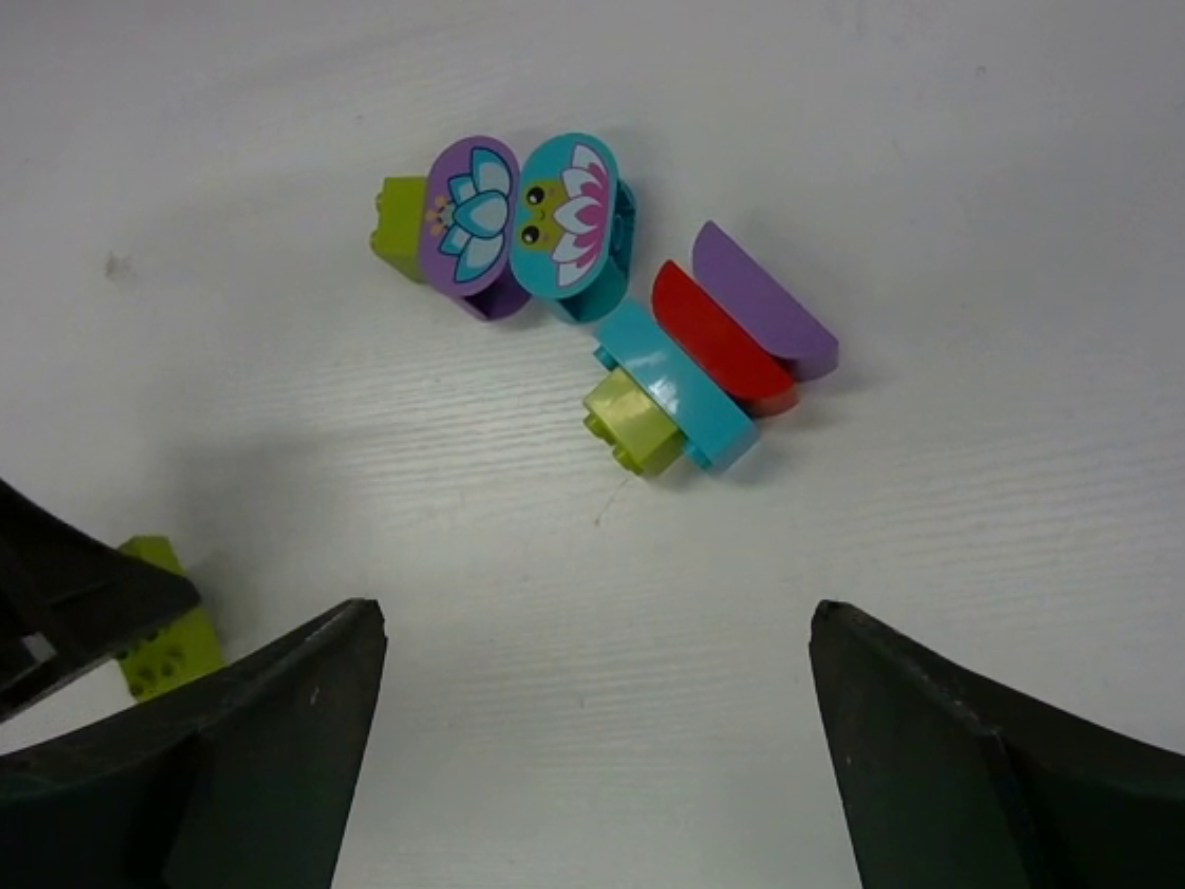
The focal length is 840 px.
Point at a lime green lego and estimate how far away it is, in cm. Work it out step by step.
Location: (626, 417)
Endpoints: (596, 389), (669, 466)
Size in the image = √((669 − 596)² + (466 − 389)²) = 106 px
Real size ≈ 3.8 cm
Distance = focal length × real size ÷ size in the image = 840 × 3.8 ÷ 106 = 30.1 cm
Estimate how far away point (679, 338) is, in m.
0.283
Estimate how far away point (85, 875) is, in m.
0.066
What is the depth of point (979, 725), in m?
0.087
